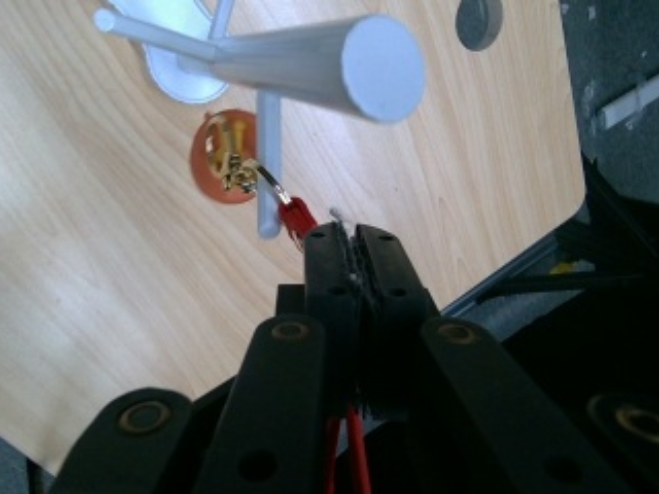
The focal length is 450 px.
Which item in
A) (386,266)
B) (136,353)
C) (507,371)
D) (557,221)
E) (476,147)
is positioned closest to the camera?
(507,371)

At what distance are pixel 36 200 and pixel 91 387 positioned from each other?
6.40 inches

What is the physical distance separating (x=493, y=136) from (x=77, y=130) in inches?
13.81

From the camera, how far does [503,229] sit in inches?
18.86

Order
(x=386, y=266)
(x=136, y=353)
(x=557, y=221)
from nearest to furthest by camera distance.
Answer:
(x=386, y=266), (x=136, y=353), (x=557, y=221)

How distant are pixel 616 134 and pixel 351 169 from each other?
1.557 metres

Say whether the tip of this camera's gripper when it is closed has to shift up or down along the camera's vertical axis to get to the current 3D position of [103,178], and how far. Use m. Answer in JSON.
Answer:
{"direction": "up", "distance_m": 0.055}

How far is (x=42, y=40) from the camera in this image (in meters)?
0.268

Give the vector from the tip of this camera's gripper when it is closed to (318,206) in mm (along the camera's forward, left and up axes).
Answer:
(274, 14, 41)

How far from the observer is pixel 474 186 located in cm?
44.2

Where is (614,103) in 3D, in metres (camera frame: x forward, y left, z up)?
(1.474, -0.919, 0.462)

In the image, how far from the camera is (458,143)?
1.361 feet

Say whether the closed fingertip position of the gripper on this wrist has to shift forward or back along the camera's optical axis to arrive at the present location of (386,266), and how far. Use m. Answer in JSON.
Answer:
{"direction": "back", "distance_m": 0.017}

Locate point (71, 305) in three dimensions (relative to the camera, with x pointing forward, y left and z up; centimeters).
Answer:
(33.0, 19.6, -4.5)

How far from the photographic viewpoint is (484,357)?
0.223 feet

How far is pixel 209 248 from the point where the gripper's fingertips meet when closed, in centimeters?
26.6

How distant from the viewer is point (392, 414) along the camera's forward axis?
0.288 ft

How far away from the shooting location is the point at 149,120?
1.011ft

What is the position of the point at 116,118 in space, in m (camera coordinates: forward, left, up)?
(0.299, 0.146, 0.088)

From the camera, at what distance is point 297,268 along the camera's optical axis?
40.0 cm

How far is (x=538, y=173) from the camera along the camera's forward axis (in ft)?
1.537

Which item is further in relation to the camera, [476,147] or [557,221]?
[557,221]

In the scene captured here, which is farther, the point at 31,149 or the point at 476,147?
the point at 476,147

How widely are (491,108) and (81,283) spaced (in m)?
0.377

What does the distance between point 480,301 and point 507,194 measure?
3.550 feet

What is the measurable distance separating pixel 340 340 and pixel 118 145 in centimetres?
28.1

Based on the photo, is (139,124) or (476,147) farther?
(476,147)
